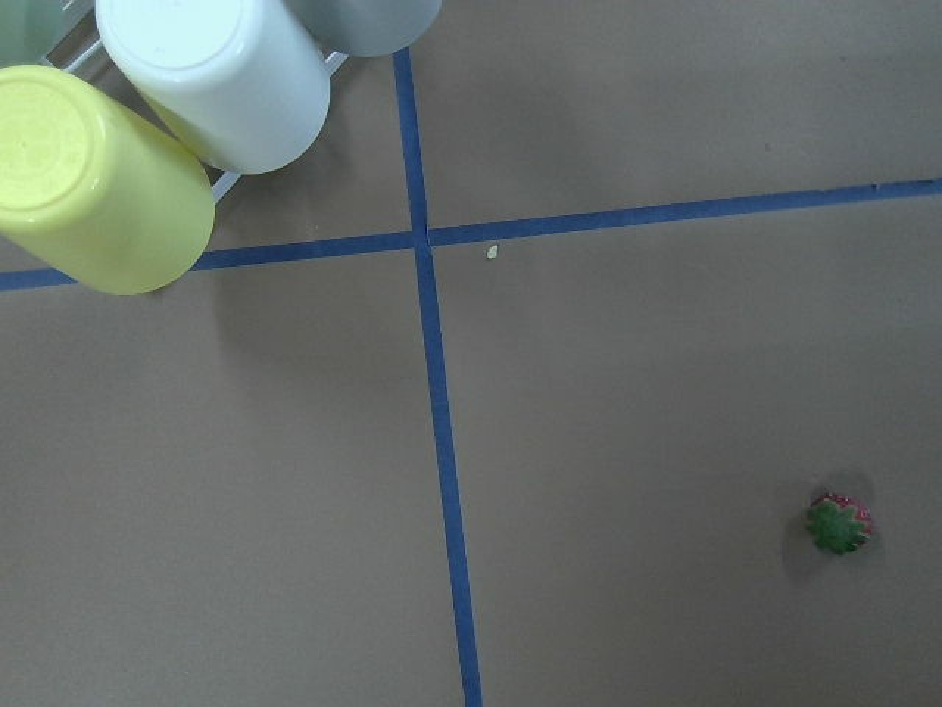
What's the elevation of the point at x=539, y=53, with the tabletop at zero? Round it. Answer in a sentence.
Its height is 0.00 m.

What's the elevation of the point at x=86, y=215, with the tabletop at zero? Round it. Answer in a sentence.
Its height is 0.15 m.

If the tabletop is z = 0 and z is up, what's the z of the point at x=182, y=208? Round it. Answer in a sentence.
It's 0.10 m up.

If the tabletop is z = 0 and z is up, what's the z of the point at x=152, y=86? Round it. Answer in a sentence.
It's 0.15 m up.

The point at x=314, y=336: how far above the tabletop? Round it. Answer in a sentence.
Its height is 0.00 m.

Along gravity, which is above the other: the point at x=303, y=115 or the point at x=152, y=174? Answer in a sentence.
The point at x=152, y=174 is higher.

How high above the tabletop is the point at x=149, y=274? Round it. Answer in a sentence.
Its height is 0.10 m.

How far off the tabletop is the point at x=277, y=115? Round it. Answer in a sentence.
It's 0.11 m up.

